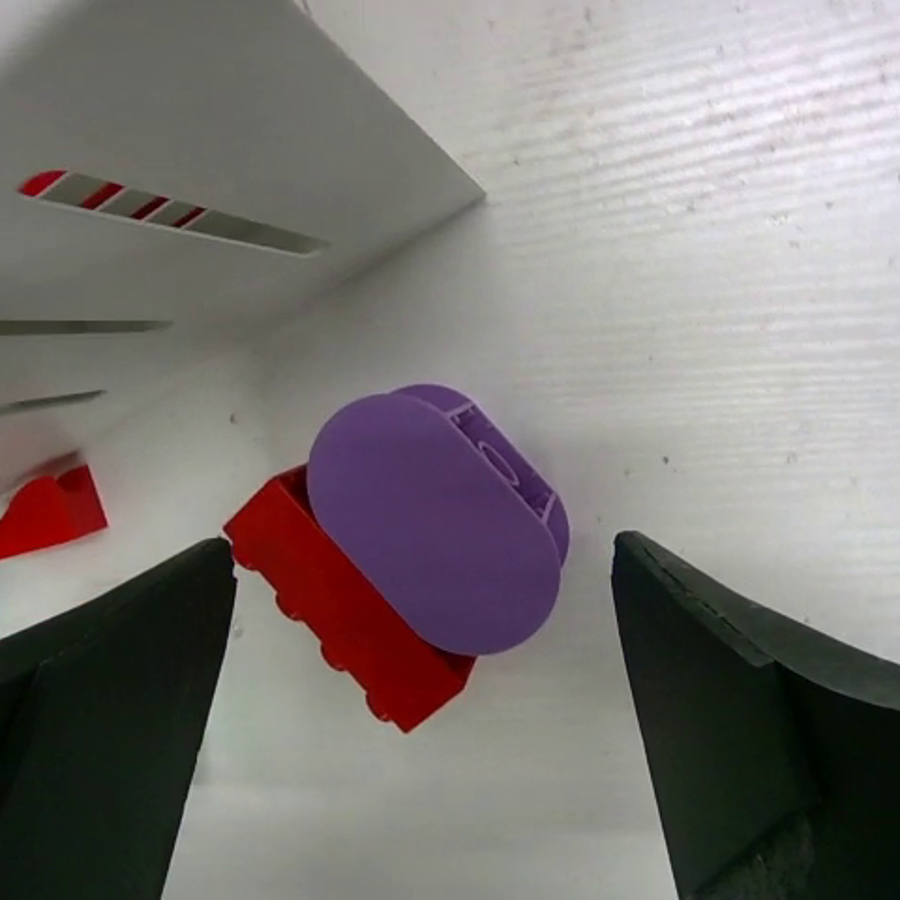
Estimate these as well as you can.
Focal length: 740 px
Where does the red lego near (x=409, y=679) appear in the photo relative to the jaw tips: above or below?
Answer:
Below.
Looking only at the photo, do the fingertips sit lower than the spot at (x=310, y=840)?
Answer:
No.
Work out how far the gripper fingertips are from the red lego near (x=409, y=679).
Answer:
About 3.4 centimeters.
